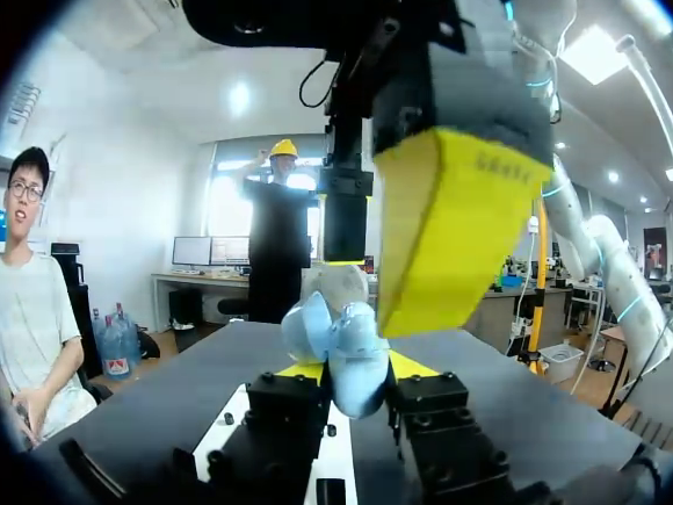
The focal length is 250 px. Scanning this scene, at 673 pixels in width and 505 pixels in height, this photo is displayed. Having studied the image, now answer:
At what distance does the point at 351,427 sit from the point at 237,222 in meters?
3.028

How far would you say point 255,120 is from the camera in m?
2.454

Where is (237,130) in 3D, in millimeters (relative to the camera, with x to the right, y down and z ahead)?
(-1262, -1518, 2605)

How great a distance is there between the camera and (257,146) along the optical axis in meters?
2.863

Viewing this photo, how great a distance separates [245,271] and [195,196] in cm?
139.0

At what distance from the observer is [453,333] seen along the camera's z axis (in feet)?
1.916

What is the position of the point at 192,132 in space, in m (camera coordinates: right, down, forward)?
(-1.873, -1.525, 2.453)

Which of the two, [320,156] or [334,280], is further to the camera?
[320,156]

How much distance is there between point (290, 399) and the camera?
0.202ft

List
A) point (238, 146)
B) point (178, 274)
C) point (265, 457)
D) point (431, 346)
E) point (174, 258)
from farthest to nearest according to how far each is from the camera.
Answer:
point (238, 146) → point (174, 258) → point (178, 274) → point (431, 346) → point (265, 457)

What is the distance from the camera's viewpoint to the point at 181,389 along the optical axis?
27.1 centimetres

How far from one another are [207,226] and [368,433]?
3.191 m

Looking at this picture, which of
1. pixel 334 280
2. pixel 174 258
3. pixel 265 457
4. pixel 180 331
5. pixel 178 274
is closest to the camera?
pixel 265 457

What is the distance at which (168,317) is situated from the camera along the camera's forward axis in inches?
93.75

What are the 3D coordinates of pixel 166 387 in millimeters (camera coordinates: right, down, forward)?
(-267, 200, 264)

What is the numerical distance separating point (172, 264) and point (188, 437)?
9.694 ft

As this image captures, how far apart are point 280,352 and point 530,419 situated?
47.0cm

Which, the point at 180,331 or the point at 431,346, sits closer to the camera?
the point at 431,346

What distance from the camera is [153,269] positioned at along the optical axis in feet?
7.156

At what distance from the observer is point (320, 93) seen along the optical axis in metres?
2.071

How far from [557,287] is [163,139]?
4192mm

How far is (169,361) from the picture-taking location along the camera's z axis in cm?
35.1

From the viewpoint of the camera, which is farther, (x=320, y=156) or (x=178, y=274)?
(x=320, y=156)
